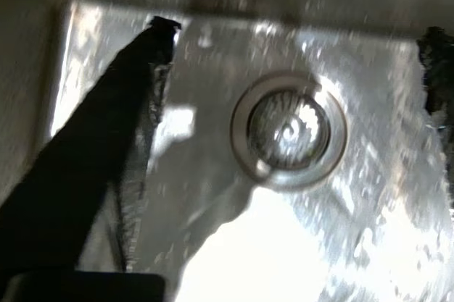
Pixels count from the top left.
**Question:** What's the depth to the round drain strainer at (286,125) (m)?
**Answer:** 0.458 m

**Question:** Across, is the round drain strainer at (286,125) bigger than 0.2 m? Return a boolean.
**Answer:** false

